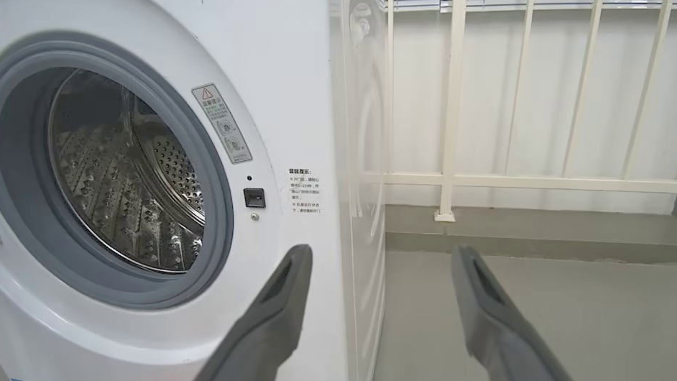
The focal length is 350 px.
Depth of the spot at column 15, row 84 from the viewer? The depth is 42.1 centimeters.
Determine whether the white railing at pixel column 557, row 183 is located at a distance greater than 50 centimeters from the camera. (Y/N) Y
Is the spot at column 448, row 149 set back farther from the camera than the spot at column 641, row 295? (Y/N) Y
Depth-wise, which is further back, the spot at column 324, row 193 or the spot at column 647, row 193? My answer is the spot at column 647, row 193.
